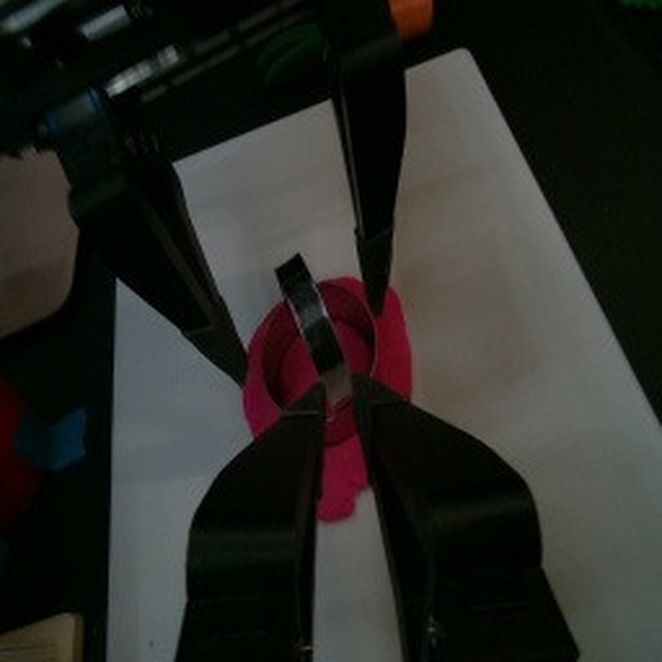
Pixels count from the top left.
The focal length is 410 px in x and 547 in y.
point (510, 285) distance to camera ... 23.4 centimeters
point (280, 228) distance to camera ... 27.0 centimeters
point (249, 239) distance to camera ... 27.2 centimeters
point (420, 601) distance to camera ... 10.0 centimeters
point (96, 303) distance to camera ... 27.4 centimeters
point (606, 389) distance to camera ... 20.4 centimeters
